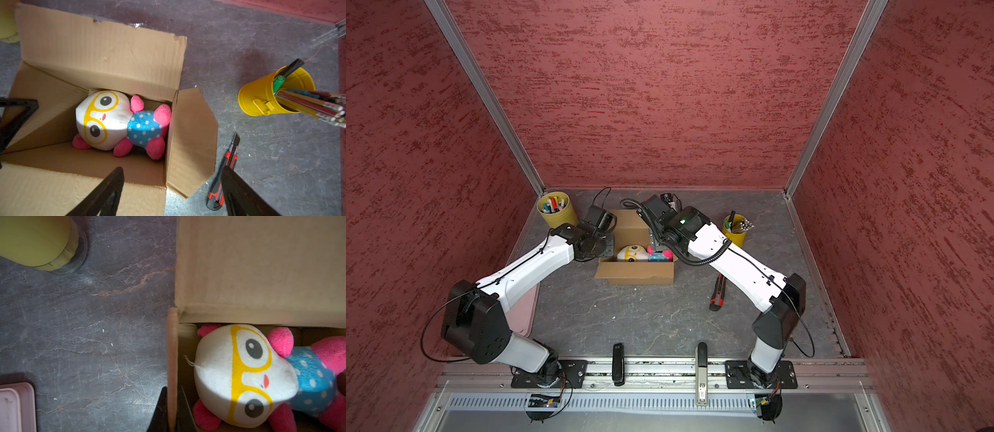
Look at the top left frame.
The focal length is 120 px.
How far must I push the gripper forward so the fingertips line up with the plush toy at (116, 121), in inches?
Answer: About 5.6 in.
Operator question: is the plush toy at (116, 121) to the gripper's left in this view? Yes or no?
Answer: Yes.
